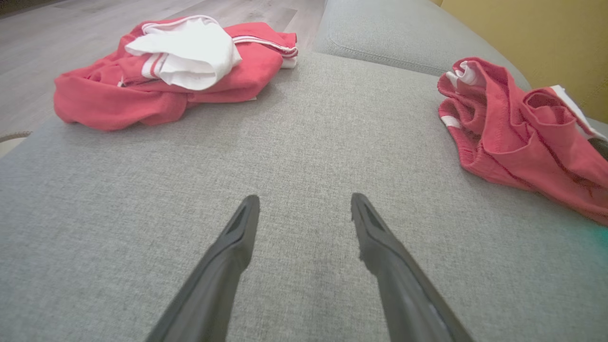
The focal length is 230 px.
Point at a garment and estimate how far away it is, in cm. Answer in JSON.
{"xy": [520, 132], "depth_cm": 16.5}
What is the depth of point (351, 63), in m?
0.344
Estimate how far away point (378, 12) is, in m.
0.664
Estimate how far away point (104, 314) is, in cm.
11.1
